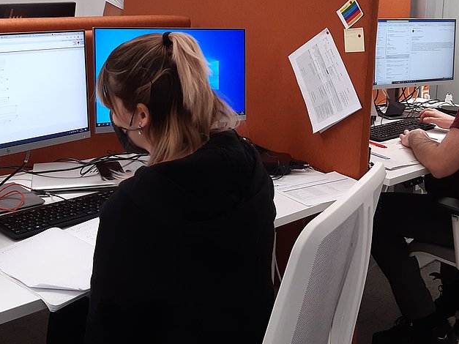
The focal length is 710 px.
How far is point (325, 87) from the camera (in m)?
2.207
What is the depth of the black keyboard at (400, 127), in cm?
282.0
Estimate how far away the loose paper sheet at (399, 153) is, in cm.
247.7
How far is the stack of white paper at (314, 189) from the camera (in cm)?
208.8
